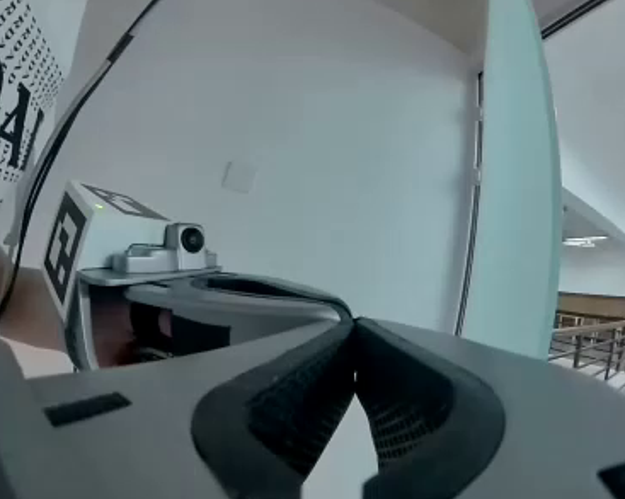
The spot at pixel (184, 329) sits 0.108 m from the camera.
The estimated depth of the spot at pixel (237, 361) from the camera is 0.083 m.
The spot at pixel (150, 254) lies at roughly 0.144 m from the camera.
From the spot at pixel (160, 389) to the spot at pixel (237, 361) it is 0.025 m.
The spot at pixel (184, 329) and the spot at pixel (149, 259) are 0.058 m apart.
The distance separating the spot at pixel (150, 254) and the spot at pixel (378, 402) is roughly 0.141 m.
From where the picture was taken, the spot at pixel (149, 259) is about 0.142 m away.
